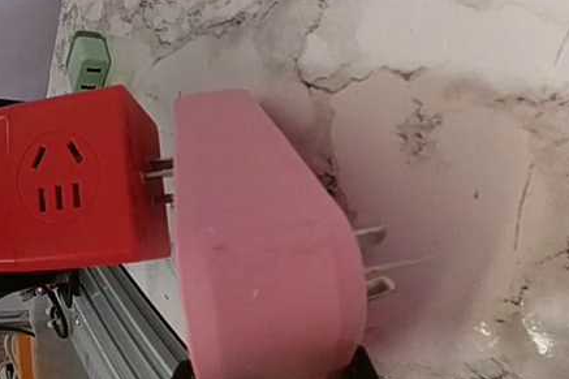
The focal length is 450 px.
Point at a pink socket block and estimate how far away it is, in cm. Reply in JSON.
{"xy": [268, 252], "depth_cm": 7.1}
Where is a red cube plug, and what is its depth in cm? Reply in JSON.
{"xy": [65, 199], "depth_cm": 13.6}
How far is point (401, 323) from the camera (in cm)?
12.7
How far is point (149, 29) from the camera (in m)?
0.293
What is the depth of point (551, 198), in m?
0.094
